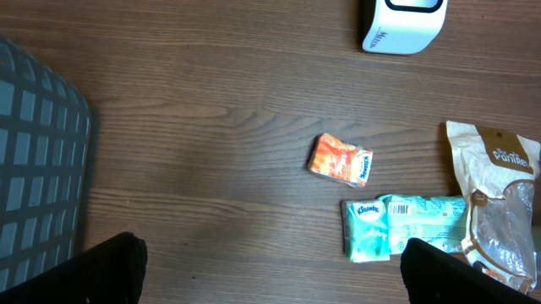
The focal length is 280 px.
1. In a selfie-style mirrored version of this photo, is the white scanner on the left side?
yes
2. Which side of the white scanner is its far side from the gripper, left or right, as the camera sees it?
right
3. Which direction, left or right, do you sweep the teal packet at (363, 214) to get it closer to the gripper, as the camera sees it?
left
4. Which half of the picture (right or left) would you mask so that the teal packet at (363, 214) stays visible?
left
